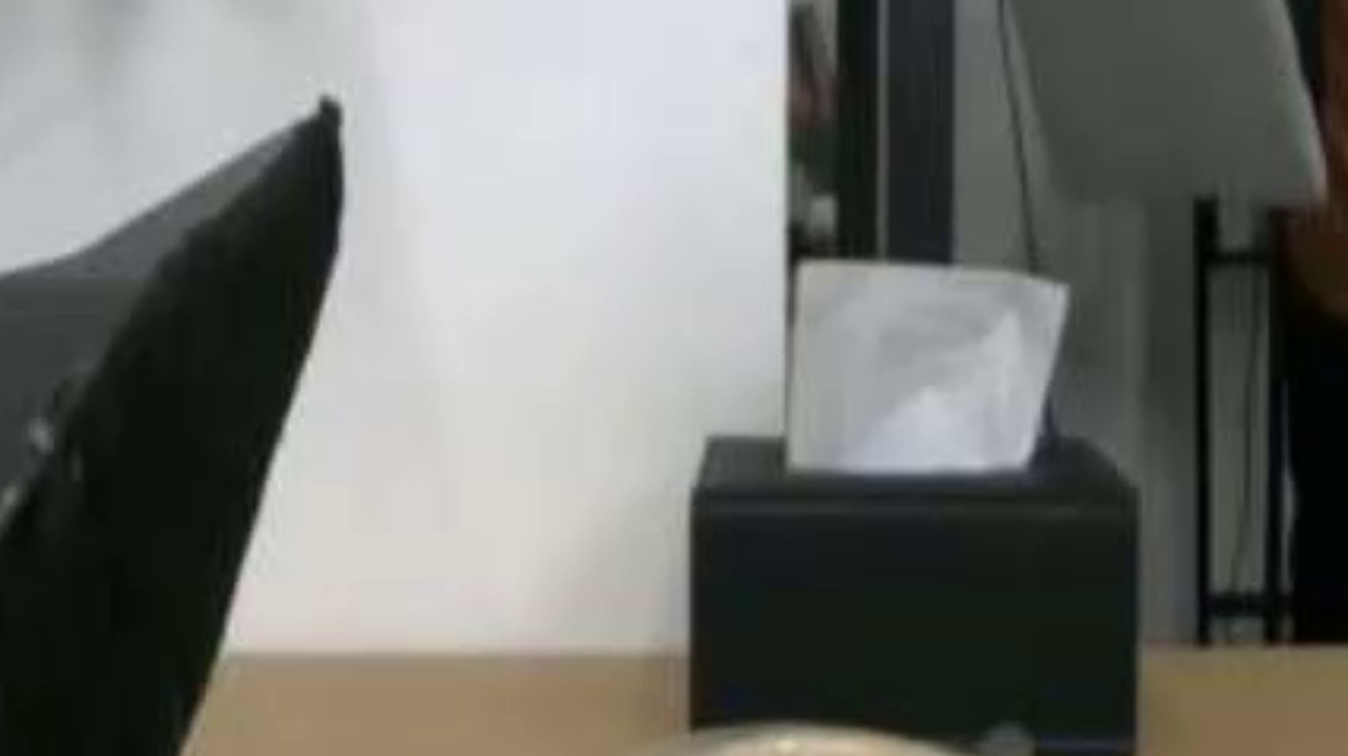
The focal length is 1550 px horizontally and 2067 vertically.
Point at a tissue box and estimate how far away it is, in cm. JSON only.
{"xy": [935, 608], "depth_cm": 68.0}
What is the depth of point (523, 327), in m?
0.836
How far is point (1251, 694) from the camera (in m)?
0.780
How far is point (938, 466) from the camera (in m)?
0.732
